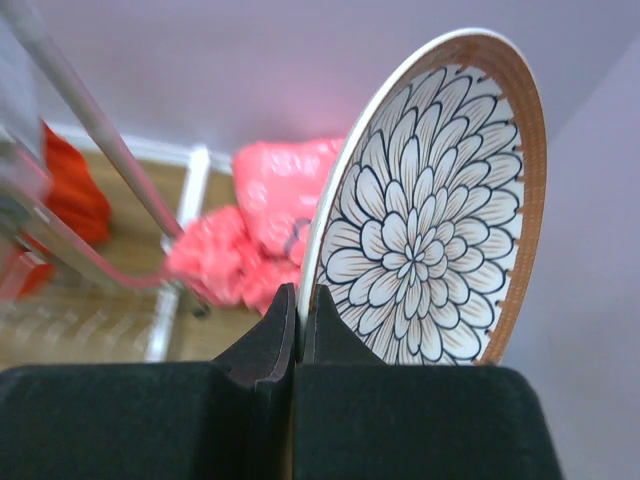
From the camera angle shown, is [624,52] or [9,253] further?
[624,52]

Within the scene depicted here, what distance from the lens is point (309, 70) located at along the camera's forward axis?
52.2cm

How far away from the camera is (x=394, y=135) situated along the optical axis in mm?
159

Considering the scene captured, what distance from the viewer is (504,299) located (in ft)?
0.739

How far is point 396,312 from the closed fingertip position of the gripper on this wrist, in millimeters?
64

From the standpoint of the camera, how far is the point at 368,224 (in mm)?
167

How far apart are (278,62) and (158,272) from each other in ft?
1.144

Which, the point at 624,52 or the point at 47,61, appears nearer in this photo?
the point at 47,61

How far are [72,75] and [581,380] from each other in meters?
0.572

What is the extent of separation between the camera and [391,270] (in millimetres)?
185

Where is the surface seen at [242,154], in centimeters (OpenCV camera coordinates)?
(-12.2, -13.3, 59.7)

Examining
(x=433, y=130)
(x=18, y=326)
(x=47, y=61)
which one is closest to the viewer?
(x=433, y=130)

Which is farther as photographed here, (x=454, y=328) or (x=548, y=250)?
(x=548, y=250)

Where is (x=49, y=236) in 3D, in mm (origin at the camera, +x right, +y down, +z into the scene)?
(-167, -3, 238)

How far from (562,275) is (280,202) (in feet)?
1.226

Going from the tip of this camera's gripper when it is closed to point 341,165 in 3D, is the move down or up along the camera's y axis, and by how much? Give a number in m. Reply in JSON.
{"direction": "up", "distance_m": 0.042}

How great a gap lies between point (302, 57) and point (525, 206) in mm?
388

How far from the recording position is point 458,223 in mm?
212

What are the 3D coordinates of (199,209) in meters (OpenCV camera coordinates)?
(-0.200, -0.053, 0.636)

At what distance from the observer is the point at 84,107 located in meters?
0.355

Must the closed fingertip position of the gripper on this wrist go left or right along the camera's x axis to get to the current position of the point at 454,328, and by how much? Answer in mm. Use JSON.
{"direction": "right", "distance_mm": 80}

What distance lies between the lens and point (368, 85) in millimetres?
525

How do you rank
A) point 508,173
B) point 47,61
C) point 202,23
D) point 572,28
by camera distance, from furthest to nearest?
point 202,23 → point 572,28 → point 47,61 → point 508,173

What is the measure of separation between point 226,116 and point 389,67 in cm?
26.9

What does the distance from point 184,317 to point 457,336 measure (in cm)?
43.9

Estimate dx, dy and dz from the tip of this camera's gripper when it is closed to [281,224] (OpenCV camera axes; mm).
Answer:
(-51, -44, 395)

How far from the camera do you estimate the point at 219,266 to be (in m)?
0.523
